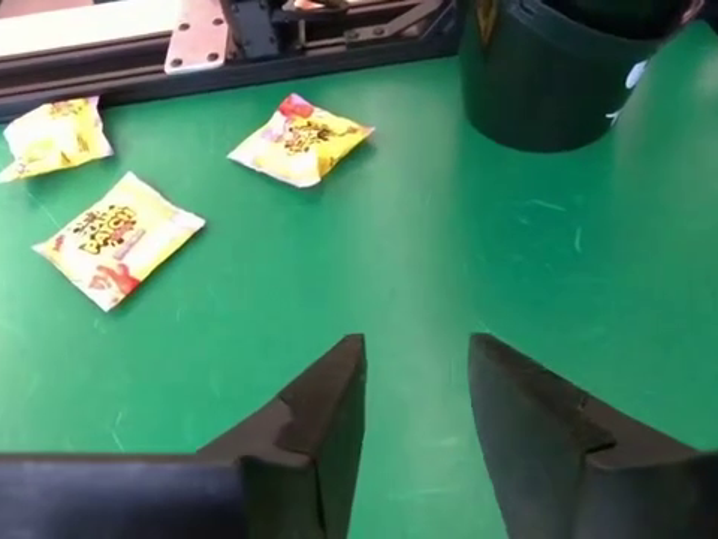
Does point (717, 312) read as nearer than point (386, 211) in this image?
Yes

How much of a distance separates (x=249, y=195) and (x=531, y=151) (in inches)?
7.66

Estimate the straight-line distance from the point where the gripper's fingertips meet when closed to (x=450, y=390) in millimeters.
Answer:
142

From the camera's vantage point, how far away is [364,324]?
0.269 meters

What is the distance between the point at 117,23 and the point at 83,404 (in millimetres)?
382

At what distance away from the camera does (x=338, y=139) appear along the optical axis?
341 millimetres

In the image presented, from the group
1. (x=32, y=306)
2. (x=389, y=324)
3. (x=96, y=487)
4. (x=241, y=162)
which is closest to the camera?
(x=96, y=487)

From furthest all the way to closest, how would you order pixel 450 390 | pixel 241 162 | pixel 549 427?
pixel 241 162 > pixel 450 390 > pixel 549 427

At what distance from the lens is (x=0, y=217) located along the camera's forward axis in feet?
1.159

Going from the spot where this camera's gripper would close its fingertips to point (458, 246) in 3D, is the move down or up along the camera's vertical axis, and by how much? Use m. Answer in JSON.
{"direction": "up", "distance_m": 0.034}

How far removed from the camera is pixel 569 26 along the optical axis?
232 mm

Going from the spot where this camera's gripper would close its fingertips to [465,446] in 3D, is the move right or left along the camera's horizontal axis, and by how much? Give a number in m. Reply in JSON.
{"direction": "right", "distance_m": 0.036}

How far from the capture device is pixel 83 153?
0.369m

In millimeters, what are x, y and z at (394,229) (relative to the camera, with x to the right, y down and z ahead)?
(22, -25, 303)

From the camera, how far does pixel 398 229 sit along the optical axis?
302 millimetres

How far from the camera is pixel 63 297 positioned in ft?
1.003

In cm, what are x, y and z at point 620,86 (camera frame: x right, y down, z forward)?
(15.1, -10.6, 27.3)

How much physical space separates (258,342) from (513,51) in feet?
0.695

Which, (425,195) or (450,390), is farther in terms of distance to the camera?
(425,195)

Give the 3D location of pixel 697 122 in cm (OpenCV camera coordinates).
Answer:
(23.3, -10.2, 32.2)

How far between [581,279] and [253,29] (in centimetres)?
30.0

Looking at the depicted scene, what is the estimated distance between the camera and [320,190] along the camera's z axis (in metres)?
0.329

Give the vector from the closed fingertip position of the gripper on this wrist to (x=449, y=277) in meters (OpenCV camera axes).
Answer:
(0.038, -0.015, 0.170)

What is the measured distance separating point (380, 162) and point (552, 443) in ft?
0.948

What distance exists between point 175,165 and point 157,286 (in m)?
0.106

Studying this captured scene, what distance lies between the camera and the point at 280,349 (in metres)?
0.266
